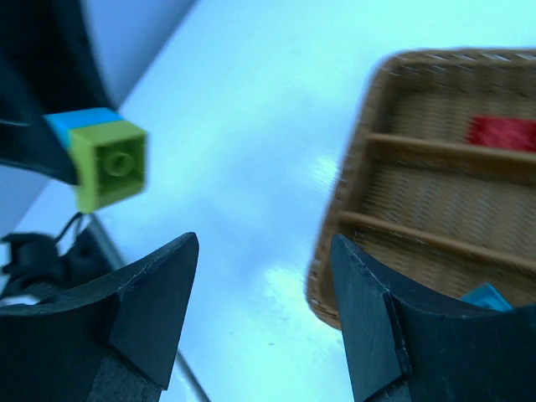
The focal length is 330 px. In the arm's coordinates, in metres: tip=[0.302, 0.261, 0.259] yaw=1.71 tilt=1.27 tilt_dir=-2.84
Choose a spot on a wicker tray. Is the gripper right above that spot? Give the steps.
Wicker tray: at (438, 205)
Where the gripper would land: (375, 287)
Offset right in the picture ≈ 0.073 m
Offset up in the picture ≈ 0.079 m
Picture right, in the arm's axes = (cos(yaw), sin(yaw)) = (cos(1.71), sin(1.71)) = (-0.139, 0.990)
Picture up, in the arm's axes = (-sin(yaw), cos(yaw)) = (-0.990, -0.139)
Move = offset right × picture right + offset up × picture up = 0.073 × (-0.139, 0.990) + 0.079 × (-0.990, -0.139) = (-0.088, 0.061) m
New position = tip + move = (0.302, 0.261) + (-0.088, 0.061) = (0.214, 0.322) m
Distance to move = √((-0.088)² + 0.061²) = 0.107 m
Lined up (within 0.02 m)? 0.107 ≥ 0.02, so no
